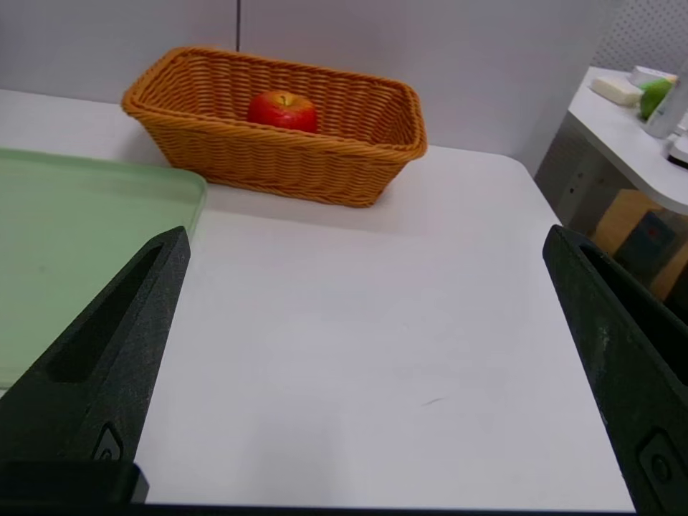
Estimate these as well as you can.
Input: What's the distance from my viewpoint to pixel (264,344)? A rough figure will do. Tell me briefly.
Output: Close to 345 mm.
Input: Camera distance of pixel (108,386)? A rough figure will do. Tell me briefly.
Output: It's roughly 72 mm from the lens.
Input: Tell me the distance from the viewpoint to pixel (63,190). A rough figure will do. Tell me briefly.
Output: The depth is 435 mm.
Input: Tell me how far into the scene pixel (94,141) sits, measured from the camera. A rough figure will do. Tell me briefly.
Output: 513 mm or so.
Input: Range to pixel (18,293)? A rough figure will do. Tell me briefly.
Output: Somewhere near 337 mm.
